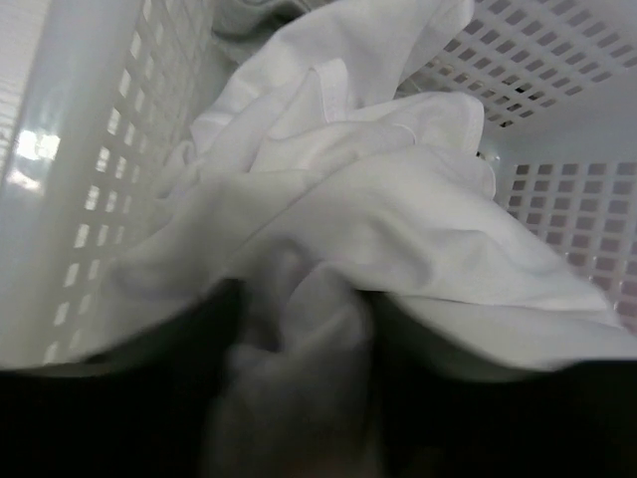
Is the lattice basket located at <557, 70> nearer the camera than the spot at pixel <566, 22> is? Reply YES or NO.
NO
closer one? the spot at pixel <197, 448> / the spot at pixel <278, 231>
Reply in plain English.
The spot at pixel <197, 448> is in front.
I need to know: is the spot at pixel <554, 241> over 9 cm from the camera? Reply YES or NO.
YES
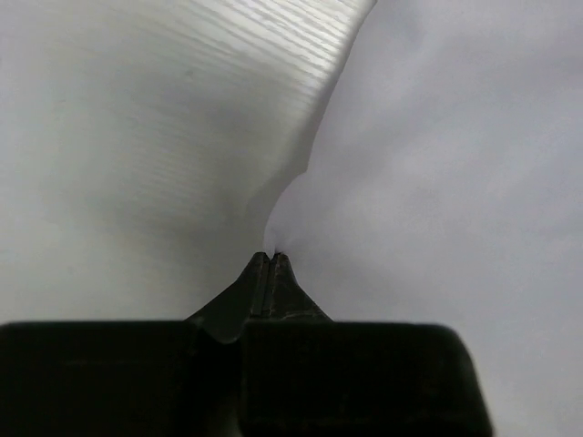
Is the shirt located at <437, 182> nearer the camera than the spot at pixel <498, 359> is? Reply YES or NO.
YES
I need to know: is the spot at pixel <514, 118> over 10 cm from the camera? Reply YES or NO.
YES
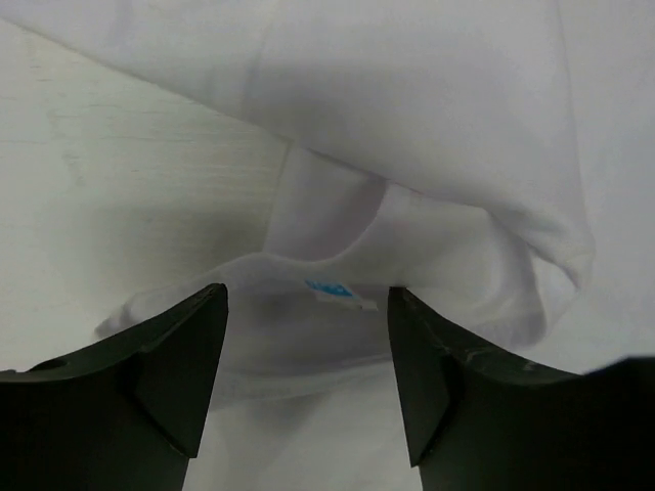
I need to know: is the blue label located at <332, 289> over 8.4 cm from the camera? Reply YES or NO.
YES
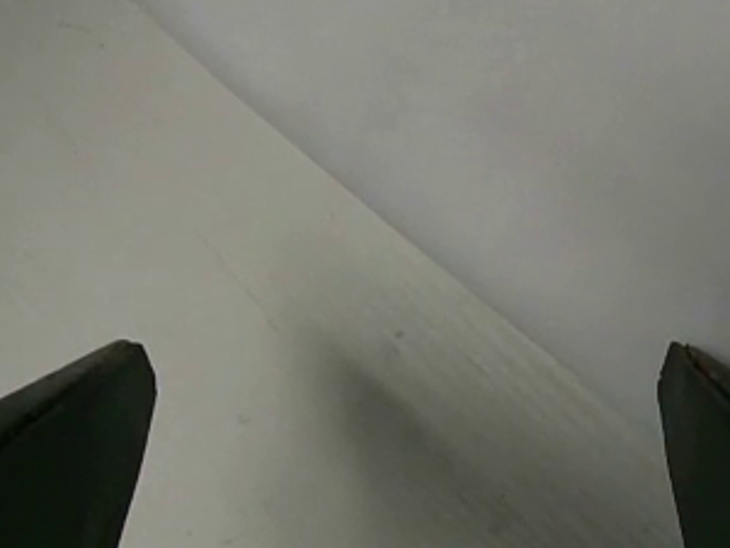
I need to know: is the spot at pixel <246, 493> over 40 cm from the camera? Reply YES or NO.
NO
